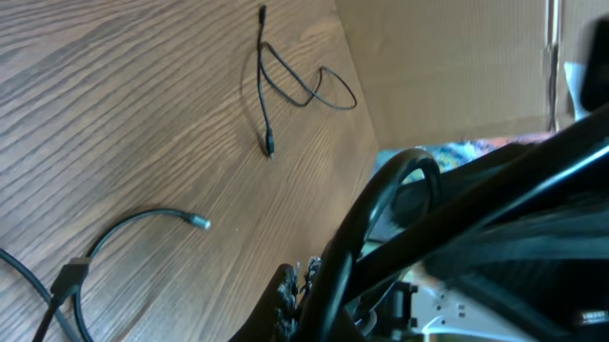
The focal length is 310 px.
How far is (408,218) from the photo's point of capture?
0.455 ft

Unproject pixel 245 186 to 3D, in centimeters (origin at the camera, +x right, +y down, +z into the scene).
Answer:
(-8.2, 2.0, 41.8)

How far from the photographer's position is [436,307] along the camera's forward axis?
43.2 cm

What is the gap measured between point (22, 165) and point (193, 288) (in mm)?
192

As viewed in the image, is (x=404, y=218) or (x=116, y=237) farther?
(x=116, y=237)

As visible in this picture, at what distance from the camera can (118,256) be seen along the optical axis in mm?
268

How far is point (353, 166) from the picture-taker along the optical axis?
76.5 cm

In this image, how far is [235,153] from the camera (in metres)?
0.41

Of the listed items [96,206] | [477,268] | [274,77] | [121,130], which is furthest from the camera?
[274,77]

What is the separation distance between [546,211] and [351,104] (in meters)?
0.71

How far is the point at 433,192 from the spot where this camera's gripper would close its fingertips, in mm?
72

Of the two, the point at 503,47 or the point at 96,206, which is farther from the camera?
the point at 503,47

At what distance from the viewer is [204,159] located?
0.36 meters

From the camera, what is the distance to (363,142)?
84.5cm

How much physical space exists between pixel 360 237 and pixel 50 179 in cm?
25.4

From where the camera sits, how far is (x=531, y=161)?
3.11 inches

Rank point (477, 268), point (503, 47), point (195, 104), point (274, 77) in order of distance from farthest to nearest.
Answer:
point (503, 47) → point (274, 77) → point (195, 104) → point (477, 268)

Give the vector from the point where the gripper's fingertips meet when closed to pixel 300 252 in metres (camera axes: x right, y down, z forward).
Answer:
(-0.008, 0.102, 0.428)

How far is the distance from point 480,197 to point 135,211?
0.952 feet

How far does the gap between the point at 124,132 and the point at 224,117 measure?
134 millimetres

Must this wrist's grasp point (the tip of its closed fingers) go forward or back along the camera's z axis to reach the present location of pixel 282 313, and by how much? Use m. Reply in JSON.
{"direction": "back", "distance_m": 0.031}

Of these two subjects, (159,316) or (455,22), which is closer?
(159,316)

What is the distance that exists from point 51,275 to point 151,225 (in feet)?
0.28

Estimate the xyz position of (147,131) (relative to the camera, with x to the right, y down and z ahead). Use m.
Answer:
(-0.155, -0.040, 0.303)

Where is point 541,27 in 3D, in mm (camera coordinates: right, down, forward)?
(503, -309, 651)

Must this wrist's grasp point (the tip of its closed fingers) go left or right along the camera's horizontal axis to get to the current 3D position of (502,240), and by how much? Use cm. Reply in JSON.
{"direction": "right", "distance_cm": 6.6}

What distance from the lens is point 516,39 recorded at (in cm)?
67.8
